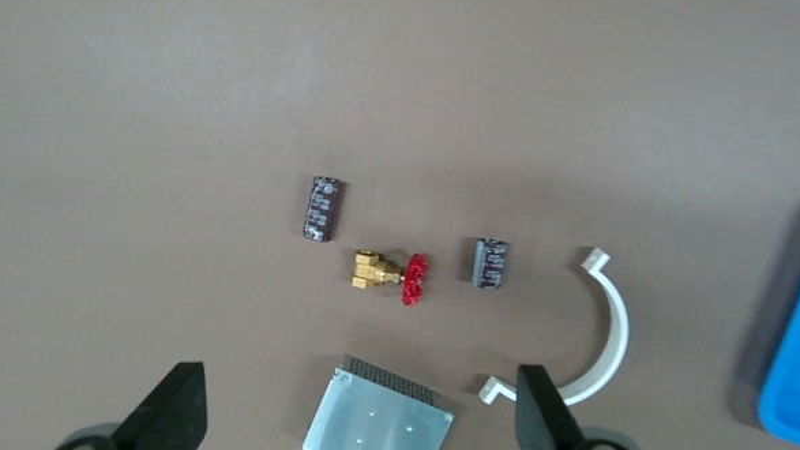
To withdraw sideways from the dark electrolytic capacitor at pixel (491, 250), should the gripper move to the left or to the right? left
From the gripper's fingertips, is the brass valve at most 20 centimetres away in a straight line? Answer yes or no. no
Would the fingertips stop short of being level with the dark electrolytic capacitor if the gripper moved 90 centimetres the way it points? Answer yes or no. no
